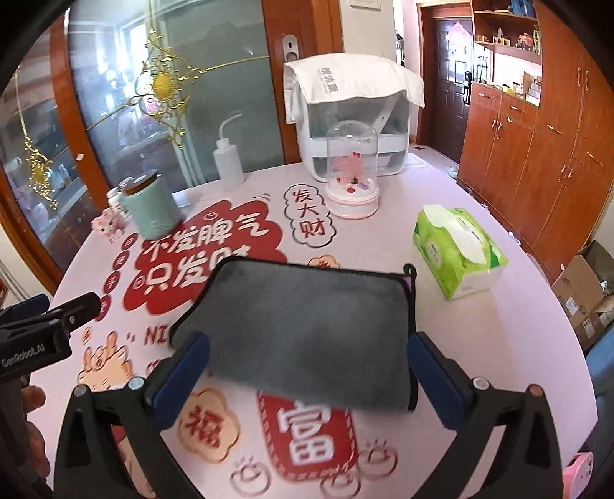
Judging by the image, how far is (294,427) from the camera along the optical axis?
205 millimetres

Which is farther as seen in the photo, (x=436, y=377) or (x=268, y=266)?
(x=268, y=266)

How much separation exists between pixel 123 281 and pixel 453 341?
58.6 centimetres

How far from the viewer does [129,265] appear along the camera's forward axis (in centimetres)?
40.9

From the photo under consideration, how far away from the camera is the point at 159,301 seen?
33.6 centimetres

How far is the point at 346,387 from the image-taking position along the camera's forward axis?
0.722 feet

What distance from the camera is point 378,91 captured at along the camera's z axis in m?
0.35

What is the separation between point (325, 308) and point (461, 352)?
0.19m

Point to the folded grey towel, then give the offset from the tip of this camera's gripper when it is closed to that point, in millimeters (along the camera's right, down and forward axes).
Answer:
[303,326], offset (-6, 40, 153)

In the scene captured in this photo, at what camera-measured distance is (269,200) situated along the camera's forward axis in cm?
50.5

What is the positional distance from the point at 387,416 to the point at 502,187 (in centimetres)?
198.3

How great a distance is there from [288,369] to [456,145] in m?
3.10

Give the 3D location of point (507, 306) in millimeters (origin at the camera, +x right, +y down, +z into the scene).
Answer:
(312, 66, 262)

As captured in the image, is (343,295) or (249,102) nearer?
(343,295)

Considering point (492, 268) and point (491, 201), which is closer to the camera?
point (492, 268)

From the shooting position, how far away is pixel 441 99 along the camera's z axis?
6.844 ft

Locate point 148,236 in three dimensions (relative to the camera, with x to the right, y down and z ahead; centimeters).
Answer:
(-35.6, -6.3, 43.7)

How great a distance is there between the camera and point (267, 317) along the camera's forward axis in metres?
0.29
